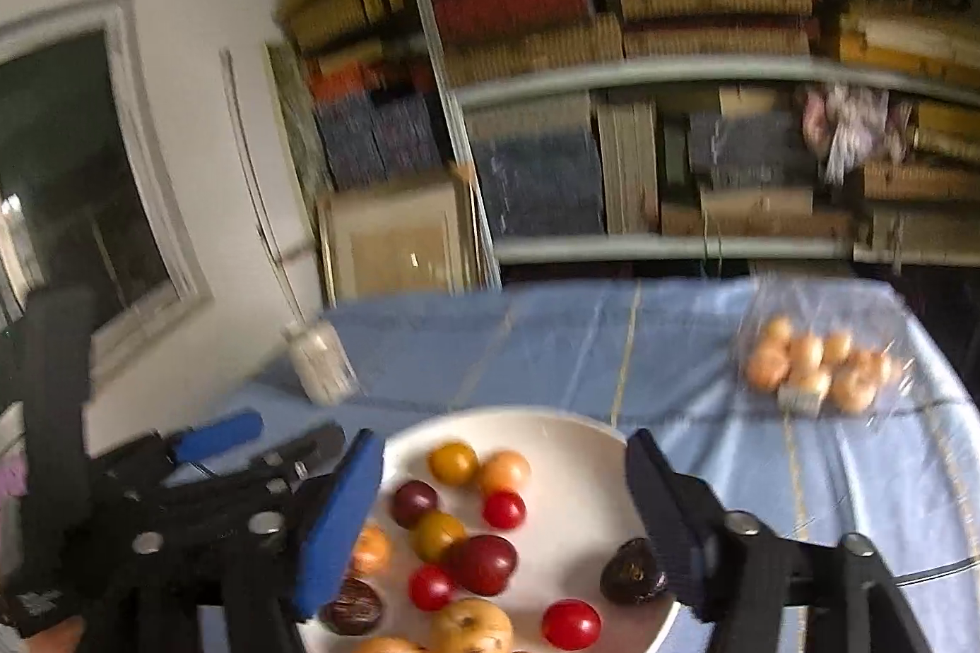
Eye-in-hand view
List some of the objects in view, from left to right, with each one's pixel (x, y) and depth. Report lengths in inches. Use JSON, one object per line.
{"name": "white cylindrical container", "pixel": [317, 354], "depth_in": 17.4}
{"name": "dark wrinkled date", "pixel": [357, 608], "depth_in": 8.3}
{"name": "wooden picture frame", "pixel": [414, 234], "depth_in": 53.9}
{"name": "red cherry tomato", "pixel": [431, 588], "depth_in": 8.7}
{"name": "red cherry tomato", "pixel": [502, 510], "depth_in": 10.5}
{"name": "red cherry tomato", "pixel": [568, 625], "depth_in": 7.2}
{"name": "dark wrinkled date", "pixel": [632, 576], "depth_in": 7.8}
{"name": "plastic bag of onions", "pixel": [818, 346], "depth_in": 12.7}

